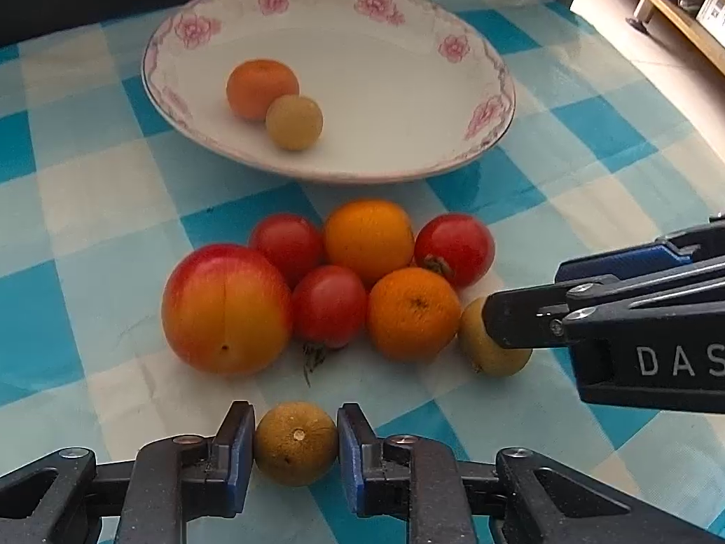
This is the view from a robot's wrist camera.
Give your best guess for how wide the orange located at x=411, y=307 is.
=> 33 millimetres
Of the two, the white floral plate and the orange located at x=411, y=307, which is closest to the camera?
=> the orange
